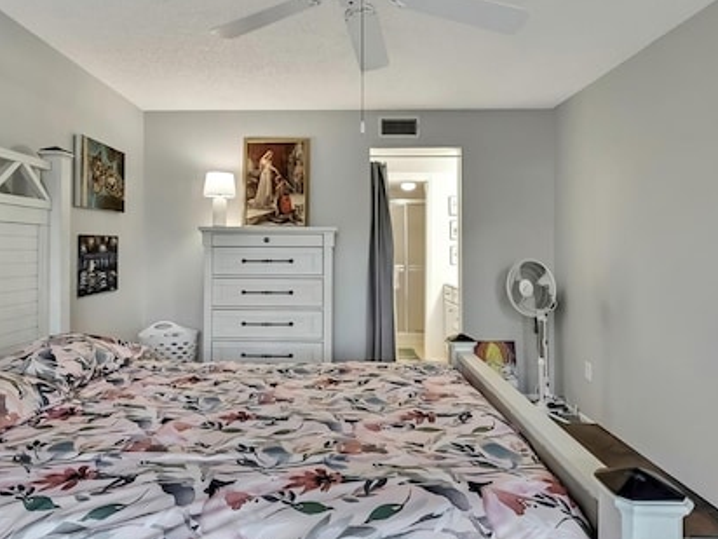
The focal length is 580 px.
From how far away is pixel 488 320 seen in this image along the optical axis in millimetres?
4551

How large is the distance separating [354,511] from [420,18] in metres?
2.15

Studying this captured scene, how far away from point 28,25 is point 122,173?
1418 mm

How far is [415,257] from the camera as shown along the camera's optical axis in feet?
23.6

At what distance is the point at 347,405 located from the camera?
214cm

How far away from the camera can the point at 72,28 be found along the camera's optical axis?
105 inches

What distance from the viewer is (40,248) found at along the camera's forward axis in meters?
2.66

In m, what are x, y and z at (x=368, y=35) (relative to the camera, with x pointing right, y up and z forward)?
(0.04, 0.90, 2.17)

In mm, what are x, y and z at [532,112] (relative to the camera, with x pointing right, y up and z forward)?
(1342, 1225, 4493)

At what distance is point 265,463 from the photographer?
5.20 ft

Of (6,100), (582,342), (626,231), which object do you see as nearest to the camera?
(6,100)

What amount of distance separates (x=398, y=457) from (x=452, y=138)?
329 cm

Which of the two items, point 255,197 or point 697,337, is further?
point 255,197

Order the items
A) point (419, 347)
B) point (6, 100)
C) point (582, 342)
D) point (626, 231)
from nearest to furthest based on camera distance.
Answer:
point (6, 100) < point (626, 231) < point (582, 342) < point (419, 347)

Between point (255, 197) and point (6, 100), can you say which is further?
point (255, 197)

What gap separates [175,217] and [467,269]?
91.8 inches

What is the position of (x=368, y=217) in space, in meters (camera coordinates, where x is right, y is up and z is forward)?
(0.07, 0.41, 4.49)

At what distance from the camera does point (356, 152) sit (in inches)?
176

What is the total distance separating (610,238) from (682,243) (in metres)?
0.77

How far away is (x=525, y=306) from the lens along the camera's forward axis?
425 cm

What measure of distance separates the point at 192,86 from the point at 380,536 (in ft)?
10.5

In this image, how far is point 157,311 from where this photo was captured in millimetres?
4509

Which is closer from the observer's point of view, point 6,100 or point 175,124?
point 6,100
